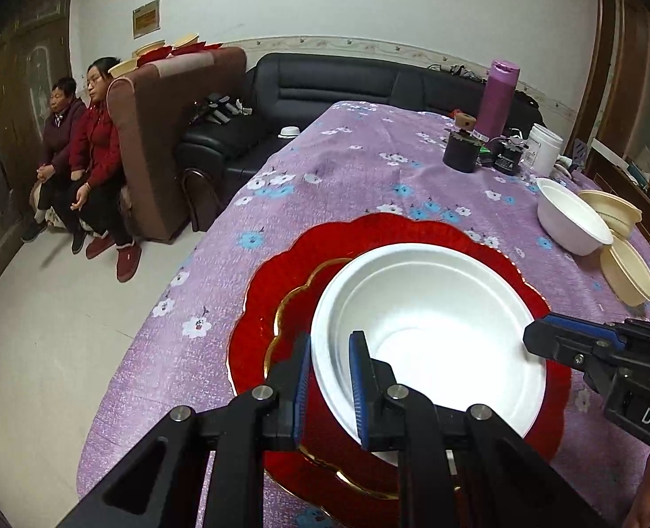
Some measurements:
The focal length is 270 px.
### For this image, is the camera closer to point x=306, y=122 or not, when compared with point x=497, y=114?
no

### Answer this for the image: point x=130, y=112 closer to the camera than the white bowl at x=431, y=324?
no

### what is distance of point x=306, y=36 to the camera
Measure in millimeters.
1251 mm

### distance from camera to point x=169, y=241? Measure in millimeters.
1320 mm

### Depth estimate for point x=191, y=351, please. Measure in millimeters.
151 mm

### Let me know the depth of point x=277, y=277. Measure in millimeters.
160 mm

### Give the 3D distance separating point x=497, y=114 and point x=169, y=241. Measure in millimeters.
1525 mm

### how far the white bowl at x=431, y=324 from point x=277, y=277
Measure in millimeters.
102 mm

